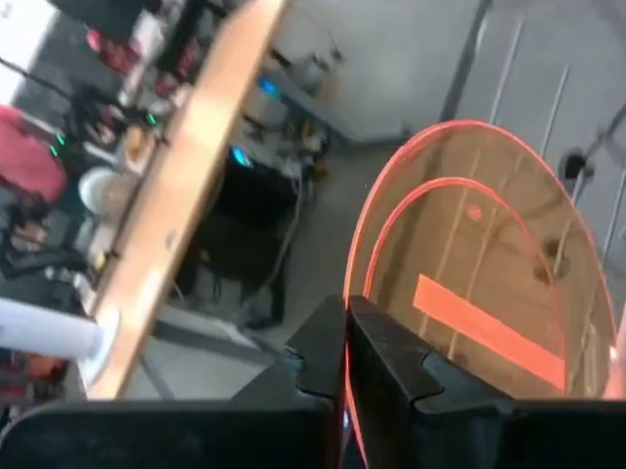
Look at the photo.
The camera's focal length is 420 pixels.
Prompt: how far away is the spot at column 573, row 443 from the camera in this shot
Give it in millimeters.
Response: 36 mm from the camera.

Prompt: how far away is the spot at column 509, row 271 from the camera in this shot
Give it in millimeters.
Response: 148 mm from the camera.

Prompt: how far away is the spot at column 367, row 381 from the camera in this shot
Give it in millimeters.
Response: 81 mm from the camera.

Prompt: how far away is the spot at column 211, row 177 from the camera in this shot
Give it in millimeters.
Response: 1435 mm from the camera.

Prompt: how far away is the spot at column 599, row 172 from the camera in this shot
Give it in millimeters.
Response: 376 mm from the camera.

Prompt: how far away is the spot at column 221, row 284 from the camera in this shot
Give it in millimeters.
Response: 2014 mm from the camera.

